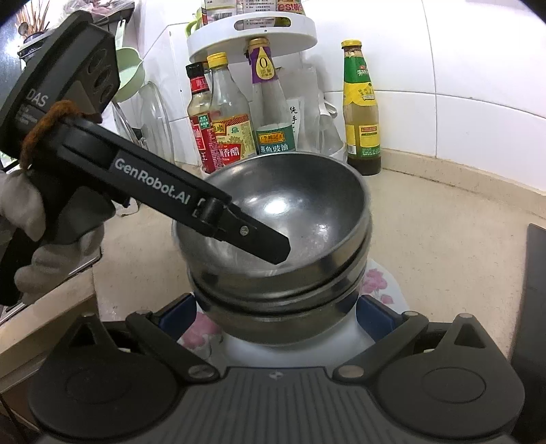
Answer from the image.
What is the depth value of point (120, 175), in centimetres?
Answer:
About 8.6 centimetres
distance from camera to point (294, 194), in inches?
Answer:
About 6.5 inches
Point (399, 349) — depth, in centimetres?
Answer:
About 6.4 centimetres
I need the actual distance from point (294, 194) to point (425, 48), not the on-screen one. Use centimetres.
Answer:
About 42.3 centimetres
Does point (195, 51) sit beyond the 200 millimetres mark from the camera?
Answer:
Yes
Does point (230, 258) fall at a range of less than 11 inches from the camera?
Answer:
Yes
